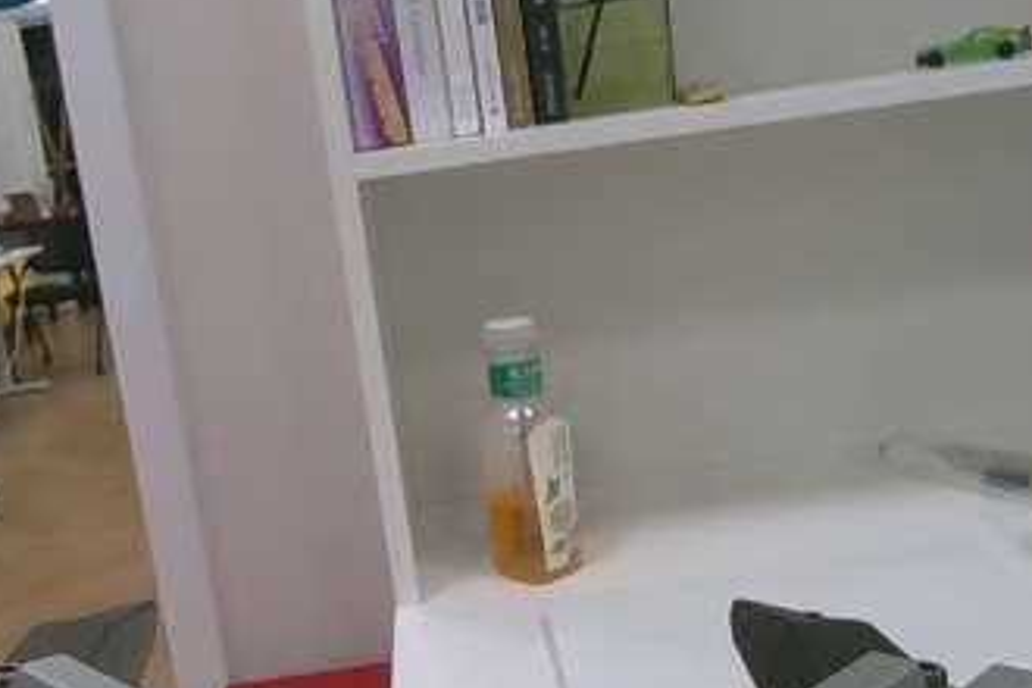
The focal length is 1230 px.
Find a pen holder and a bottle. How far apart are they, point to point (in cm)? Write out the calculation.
Pen holder: at (633, 76), depth: about 97.7 cm
Bottle: at (526, 448), depth: about 92.9 cm
Offset in the image plane: about 30.5 cm
Depth offset = 97.7 - 92.9 = 4.8 cm
Straight-line distance = sqrt(offset in the image plane^2 + depth offset^2) = sqrt(30.5^2 + 4.8^2) = 30.9 cm
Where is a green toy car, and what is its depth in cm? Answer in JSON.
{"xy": [992, 42], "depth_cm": 92.8}
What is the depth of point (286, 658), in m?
1.222
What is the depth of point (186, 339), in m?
1.167
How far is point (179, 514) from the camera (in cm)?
119.0
